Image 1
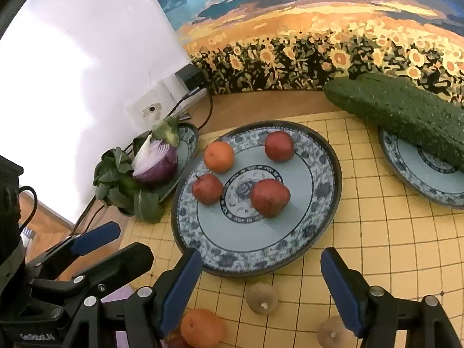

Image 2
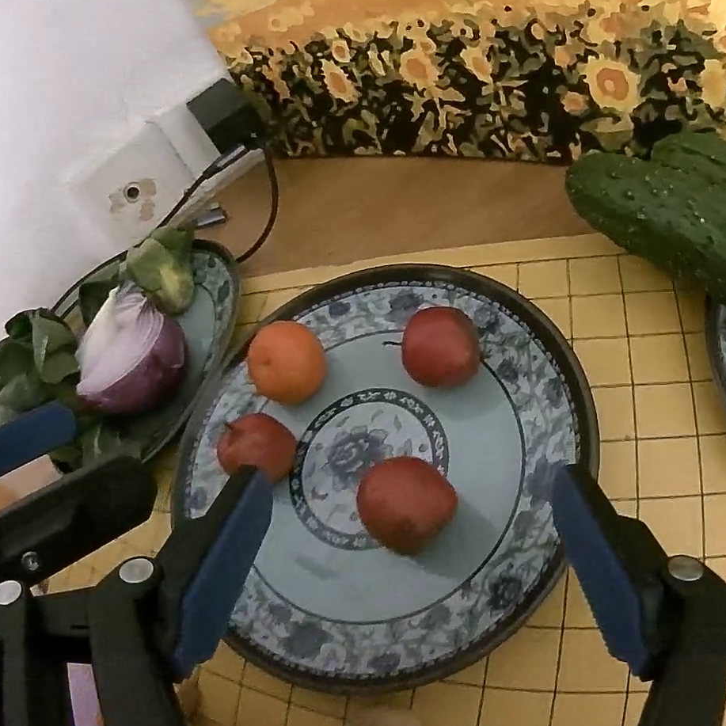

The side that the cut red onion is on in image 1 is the left.
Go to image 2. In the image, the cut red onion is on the left.
